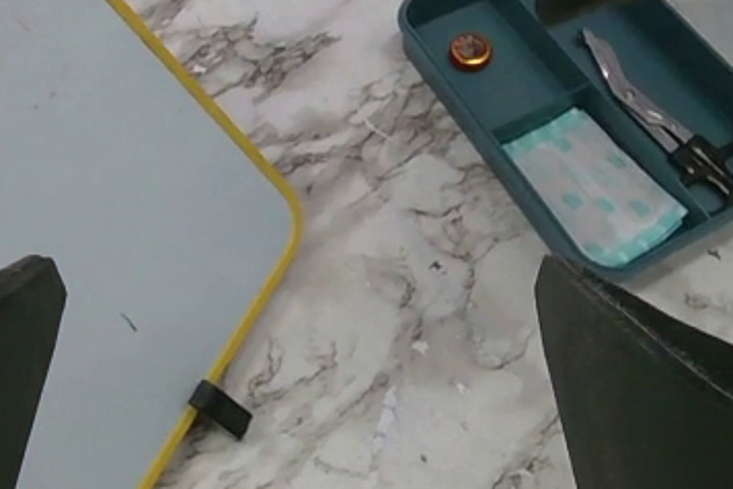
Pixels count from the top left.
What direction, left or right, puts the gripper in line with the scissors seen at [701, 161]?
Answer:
For the scissors seen at [701, 161], it's right.
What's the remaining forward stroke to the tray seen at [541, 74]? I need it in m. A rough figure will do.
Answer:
The tray seen at [541, 74] is 0.29 meters ahead.
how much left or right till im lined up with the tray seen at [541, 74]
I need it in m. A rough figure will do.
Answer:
Close to 0.14 meters to the right.
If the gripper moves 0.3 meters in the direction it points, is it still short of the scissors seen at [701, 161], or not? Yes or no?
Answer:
No.
